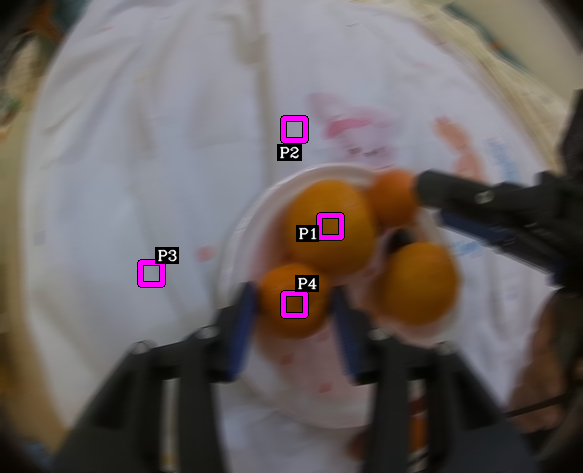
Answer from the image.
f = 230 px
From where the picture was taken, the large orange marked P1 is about 12.2 cm away.
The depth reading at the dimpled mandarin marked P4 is 11.0 cm.
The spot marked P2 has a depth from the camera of 18.0 cm.
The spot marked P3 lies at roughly 12.2 cm from the camera.
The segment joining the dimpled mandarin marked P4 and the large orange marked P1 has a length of 4.5 cm.
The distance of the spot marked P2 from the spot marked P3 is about 15.8 cm.
